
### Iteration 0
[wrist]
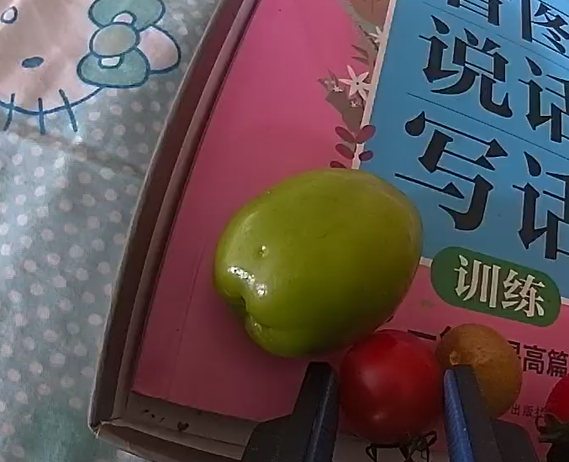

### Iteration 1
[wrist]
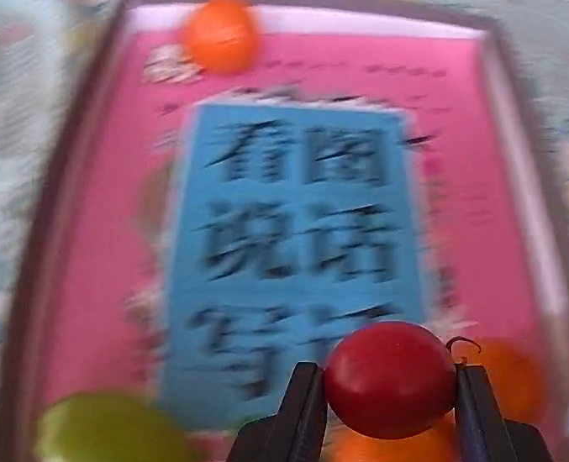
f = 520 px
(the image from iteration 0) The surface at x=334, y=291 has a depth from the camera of 11.1 cm.
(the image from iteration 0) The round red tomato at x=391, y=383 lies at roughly 11.7 cm from the camera.
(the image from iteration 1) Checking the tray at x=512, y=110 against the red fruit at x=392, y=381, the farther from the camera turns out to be the tray.
